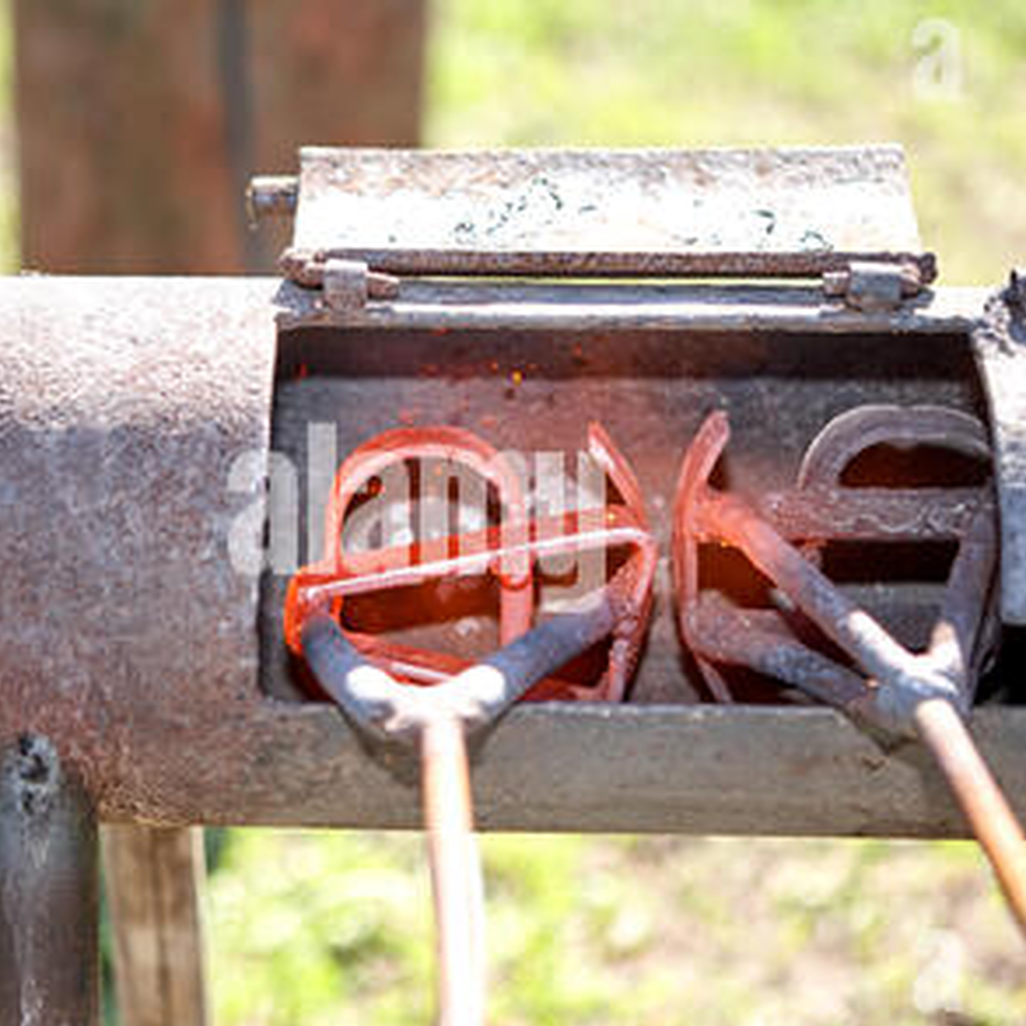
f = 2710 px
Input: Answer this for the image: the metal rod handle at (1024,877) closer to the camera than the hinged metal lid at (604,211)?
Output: yes
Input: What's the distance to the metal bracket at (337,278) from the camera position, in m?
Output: about 1.076 m
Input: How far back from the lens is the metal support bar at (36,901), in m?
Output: about 1.036 m
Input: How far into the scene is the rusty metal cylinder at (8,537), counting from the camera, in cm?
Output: about 103.5 cm
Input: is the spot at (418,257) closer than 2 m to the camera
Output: yes
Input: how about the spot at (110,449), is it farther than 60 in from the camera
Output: no
